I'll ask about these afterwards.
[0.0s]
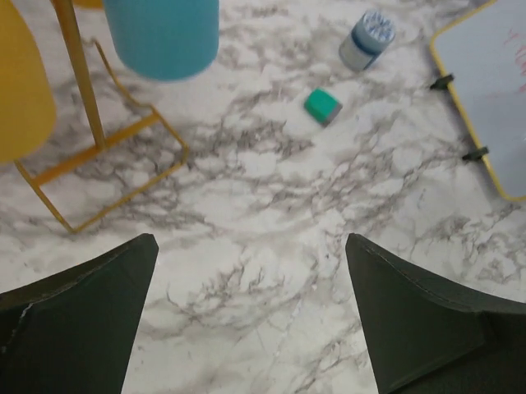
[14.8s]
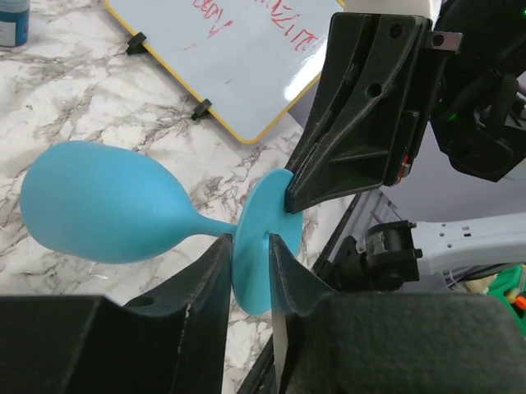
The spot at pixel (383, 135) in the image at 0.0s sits 21.5 in from the camera.
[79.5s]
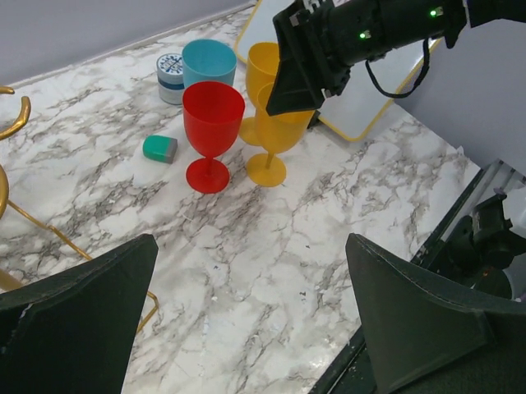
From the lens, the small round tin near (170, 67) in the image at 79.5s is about 23.1 in away.
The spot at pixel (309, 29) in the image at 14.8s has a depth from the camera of 20.8 in.
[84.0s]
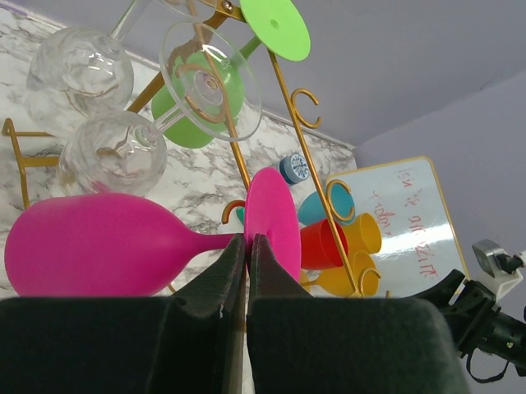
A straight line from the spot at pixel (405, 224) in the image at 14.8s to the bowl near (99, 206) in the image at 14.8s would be 15.9 in long.
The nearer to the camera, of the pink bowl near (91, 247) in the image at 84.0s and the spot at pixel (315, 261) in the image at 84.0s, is the pink bowl near (91, 247) in the image at 84.0s.
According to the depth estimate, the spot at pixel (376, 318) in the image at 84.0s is 1.3 in from the camera.
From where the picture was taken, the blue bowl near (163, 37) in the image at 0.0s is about 8.4 in away.
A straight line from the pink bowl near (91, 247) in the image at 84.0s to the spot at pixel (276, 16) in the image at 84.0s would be 9.3 in long.
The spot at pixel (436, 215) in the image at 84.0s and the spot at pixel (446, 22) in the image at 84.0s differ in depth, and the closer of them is the spot at pixel (446, 22) in the image at 84.0s.
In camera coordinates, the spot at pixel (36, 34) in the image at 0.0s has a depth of 16.0 in.
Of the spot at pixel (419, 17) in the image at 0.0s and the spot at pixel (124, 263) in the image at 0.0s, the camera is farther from the spot at pixel (419, 17) in the image at 0.0s.
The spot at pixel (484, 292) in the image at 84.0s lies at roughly 16.5 in from the camera.
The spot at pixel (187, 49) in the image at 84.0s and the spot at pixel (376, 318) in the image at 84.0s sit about 7.1 in from each other.
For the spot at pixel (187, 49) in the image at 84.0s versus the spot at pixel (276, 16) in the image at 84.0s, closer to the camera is the spot at pixel (187, 49) in the image at 84.0s.
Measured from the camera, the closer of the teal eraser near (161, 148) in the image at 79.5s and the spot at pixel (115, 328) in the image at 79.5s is the spot at pixel (115, 328) in the image at 79.5s.
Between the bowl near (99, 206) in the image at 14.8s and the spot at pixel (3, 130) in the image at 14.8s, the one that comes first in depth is the bowl near (99, 206) in the image at 14.8s.
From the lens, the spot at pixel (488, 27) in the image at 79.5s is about 24.1 in away.
